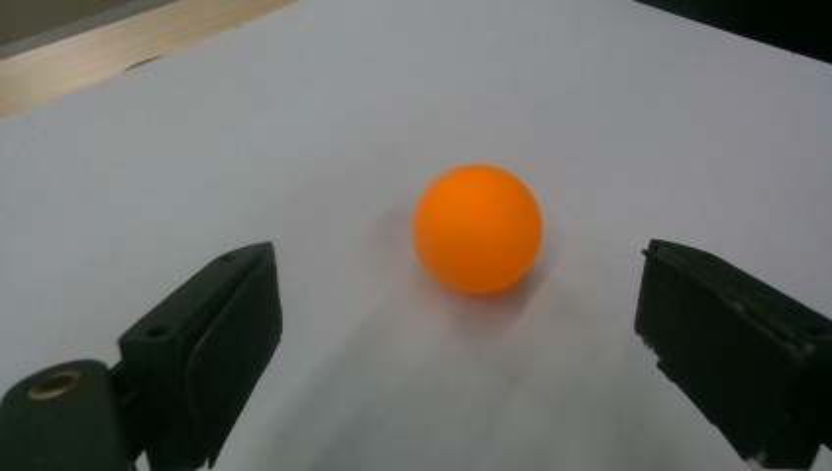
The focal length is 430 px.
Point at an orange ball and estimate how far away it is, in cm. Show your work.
Location: (477, 220)
Edge pixels: (413, 229), (542, 229)
Apparent size = 542 - 413 = 129 px
Actual size ≈ 3.8 cm
Distance = focal length * actual size / apparent size = 430 * 3.8 / 129 = 12.7 cm
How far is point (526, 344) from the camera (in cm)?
13.3
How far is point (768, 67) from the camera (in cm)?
23.4
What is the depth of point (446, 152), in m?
0.18
